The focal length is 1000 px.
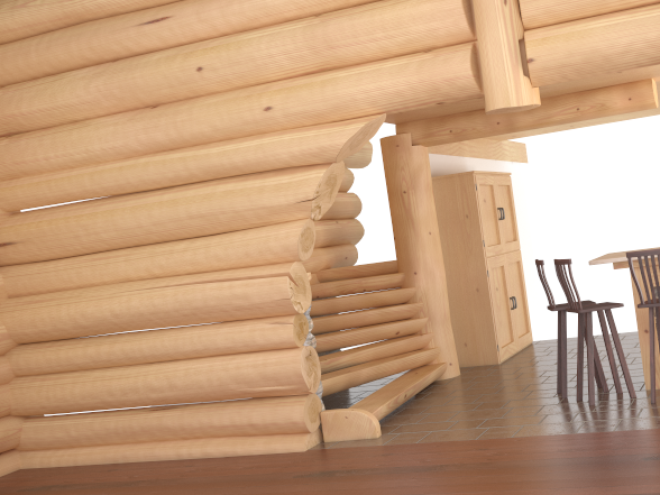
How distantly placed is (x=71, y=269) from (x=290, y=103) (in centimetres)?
280

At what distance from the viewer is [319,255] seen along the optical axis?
12.0 m

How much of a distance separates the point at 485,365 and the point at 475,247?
57.7 inches

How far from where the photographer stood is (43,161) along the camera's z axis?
9601mm

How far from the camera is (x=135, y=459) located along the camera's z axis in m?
9.28

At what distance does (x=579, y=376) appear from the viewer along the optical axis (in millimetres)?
8958

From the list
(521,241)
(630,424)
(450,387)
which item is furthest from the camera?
(521,241)

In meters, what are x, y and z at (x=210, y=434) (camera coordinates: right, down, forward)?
(-1.07, 1.68, 9.05)

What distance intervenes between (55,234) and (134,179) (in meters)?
1.02

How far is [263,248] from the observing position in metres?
8.76

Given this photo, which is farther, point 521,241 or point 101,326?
point 521,241

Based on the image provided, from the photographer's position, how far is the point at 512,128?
36.5 feet

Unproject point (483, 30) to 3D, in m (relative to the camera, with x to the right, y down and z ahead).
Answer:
(1.19, -1.69, 7.68)

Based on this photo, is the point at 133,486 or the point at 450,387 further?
the point at 450,387

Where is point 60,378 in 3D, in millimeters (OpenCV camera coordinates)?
(-2549, 1247, 9695)

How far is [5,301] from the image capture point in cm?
997

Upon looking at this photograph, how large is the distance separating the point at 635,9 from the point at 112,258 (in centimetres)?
518

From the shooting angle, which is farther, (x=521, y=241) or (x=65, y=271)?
(x=521, y=241)

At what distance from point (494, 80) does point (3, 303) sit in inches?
209

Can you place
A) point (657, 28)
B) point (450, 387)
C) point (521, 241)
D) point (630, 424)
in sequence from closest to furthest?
point (657, 28) < point (630, 424) < point (450, 387) < point (521, 241)

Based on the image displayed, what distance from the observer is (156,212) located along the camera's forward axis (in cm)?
915

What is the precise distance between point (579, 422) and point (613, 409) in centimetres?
51

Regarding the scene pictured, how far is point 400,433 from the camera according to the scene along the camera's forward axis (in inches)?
343
